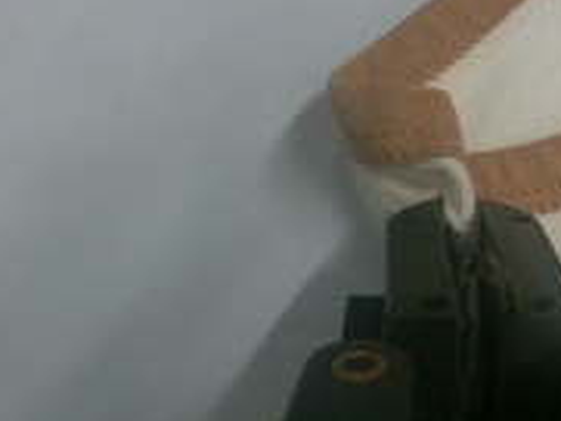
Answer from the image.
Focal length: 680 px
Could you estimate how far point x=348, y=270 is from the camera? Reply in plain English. Estimated at 0.10 metres.
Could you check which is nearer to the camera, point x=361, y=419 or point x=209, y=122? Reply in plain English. Point x=361, y=419 is closer.
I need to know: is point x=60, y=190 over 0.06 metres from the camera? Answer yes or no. yes
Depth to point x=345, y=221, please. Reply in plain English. Estimated at 0.11 metres.
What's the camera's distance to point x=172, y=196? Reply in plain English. It's 0.12 metres away.
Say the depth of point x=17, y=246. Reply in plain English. It's about 0.12 metres away.
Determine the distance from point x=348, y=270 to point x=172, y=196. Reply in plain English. It's about 0.03 metres.
